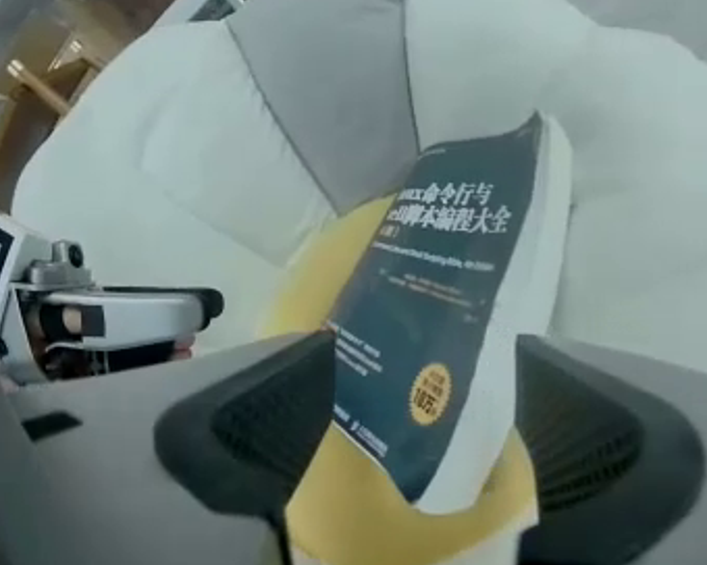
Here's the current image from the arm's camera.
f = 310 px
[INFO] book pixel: (431, 304)
